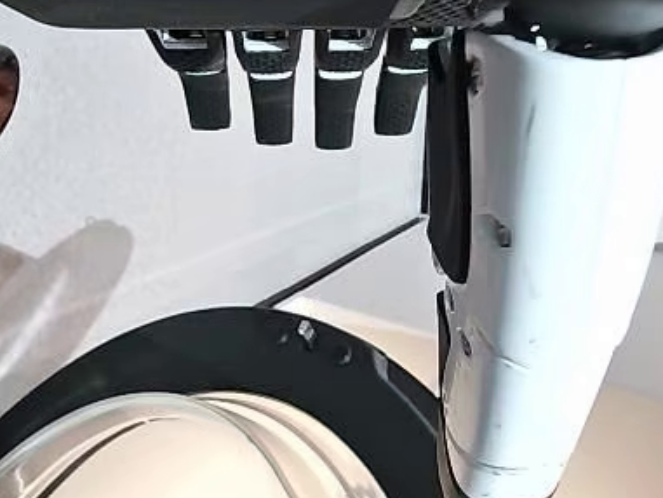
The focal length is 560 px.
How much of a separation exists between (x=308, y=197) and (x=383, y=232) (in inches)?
17.63

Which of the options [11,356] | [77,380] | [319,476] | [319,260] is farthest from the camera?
[319,260]

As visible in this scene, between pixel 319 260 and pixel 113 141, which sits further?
pixel 319 260

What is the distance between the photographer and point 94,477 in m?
0.36

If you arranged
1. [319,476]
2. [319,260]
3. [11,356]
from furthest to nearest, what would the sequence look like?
1. [319,260]
2. [11,356]
3. [319,476]

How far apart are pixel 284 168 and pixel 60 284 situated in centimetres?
48.0

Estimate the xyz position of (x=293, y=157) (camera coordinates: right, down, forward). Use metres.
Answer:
(-0.074, -0.176, 1.055)

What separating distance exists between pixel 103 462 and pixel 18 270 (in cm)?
33.6

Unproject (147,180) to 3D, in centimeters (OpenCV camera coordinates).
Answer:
(-24.9, -9.3, 73.8)

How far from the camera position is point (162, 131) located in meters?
0.74

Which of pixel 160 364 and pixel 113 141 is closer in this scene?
pixel 160 364

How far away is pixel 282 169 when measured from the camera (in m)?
1.03

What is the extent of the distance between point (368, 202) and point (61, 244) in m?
0.87

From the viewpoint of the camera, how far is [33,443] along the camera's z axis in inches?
12.04

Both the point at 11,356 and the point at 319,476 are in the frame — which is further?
the point at 11,356

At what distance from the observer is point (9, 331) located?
2.024 feet

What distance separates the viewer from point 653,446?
2.263ft

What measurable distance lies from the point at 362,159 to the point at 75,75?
81.3cm

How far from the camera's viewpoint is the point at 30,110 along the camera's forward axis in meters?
0.57

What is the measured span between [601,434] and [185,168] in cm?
63.9

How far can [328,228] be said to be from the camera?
1244mm

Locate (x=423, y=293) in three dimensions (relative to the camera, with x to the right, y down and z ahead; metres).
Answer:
(0.176, 0.082, 1.106)

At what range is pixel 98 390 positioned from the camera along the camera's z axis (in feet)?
1.32
